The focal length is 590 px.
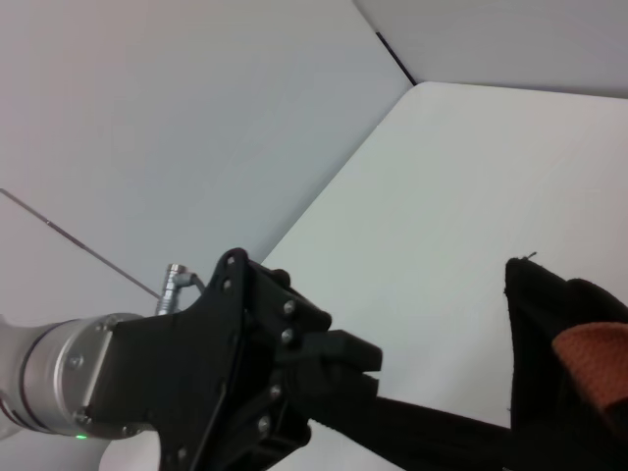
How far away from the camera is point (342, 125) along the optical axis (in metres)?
0.730

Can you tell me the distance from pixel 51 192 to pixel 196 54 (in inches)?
8.04

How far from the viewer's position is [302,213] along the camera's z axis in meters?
0.741

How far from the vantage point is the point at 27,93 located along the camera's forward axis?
0.563 meters

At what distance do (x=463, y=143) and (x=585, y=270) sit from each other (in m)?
0.218

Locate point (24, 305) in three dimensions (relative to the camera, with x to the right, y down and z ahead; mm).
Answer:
(-307, 71, 621)

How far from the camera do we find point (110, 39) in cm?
58.2

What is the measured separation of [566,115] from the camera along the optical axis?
52.4 cm

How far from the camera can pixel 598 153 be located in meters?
0.475

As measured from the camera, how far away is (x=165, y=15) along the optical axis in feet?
1.964

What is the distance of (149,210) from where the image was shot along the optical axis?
65.2 cm

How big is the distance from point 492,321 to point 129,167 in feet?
1.319

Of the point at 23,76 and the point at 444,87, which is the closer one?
the point at 23,76

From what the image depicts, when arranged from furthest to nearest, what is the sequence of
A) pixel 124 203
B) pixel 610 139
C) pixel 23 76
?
pixel 124 203, pixel 23 76, pixel 610 139

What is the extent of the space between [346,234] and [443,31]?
0.746 ft

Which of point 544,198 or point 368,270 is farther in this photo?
point 368,270

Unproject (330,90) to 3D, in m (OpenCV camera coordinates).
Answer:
(0.011, -0.174, 0.707)

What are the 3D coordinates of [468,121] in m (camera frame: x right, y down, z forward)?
(0.152, -0.119, 0.612)

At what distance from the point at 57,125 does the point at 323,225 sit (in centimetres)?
28.9

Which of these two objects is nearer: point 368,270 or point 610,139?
point 610,139

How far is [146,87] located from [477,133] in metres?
0.337

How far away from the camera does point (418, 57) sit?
68.5 cm

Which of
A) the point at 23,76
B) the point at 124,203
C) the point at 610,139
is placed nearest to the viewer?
the point at 610,139
